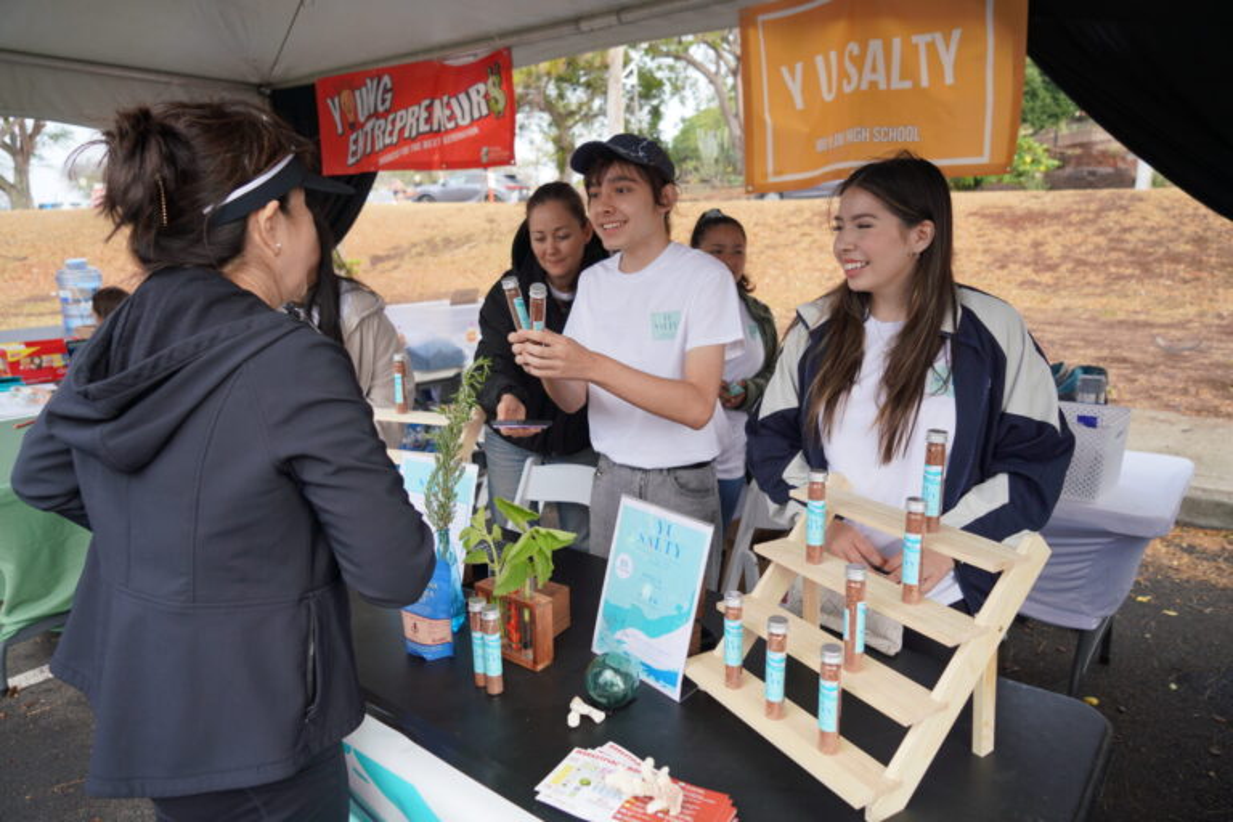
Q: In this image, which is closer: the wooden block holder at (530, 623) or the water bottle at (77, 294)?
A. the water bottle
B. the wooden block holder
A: B
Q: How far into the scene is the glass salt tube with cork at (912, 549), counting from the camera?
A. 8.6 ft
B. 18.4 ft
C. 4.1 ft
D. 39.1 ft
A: C
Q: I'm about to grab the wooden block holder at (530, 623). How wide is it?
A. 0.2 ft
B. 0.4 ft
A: B
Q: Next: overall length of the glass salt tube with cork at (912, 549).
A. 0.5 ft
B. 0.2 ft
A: A
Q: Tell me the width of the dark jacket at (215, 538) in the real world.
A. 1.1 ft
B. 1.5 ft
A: B
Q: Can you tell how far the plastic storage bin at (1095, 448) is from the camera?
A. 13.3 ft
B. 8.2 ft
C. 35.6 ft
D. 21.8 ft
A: B
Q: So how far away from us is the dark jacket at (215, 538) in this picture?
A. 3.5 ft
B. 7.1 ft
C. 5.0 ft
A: A
